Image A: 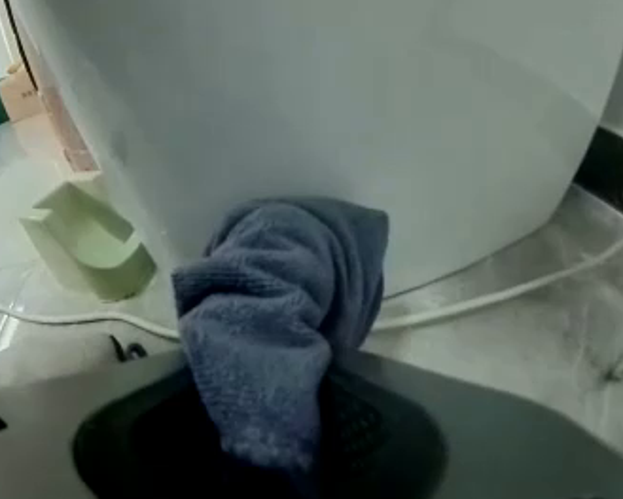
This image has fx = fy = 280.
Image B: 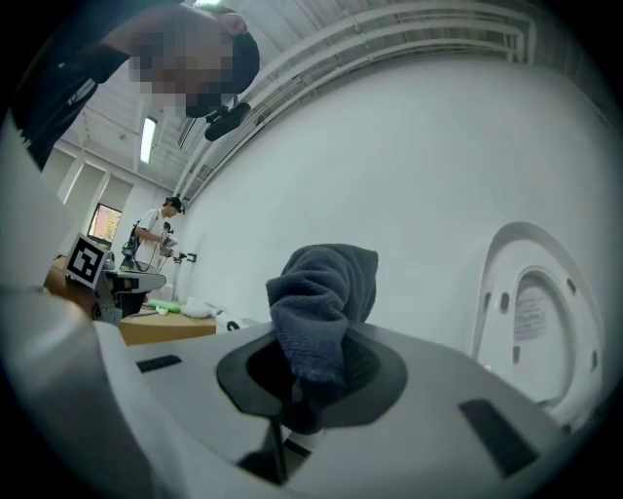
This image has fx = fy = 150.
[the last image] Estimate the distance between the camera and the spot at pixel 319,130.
79.9 centimetres.

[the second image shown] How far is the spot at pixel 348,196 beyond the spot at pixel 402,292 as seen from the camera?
17.9 centimetres.

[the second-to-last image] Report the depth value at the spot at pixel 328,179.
15.8 centimetres.

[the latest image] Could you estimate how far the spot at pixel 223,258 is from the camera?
99.9 centimetres.

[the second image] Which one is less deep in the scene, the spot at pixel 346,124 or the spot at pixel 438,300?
The spot at pixel 438,300.

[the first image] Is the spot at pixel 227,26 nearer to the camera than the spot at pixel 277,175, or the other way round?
The spot at pixel 227,26.

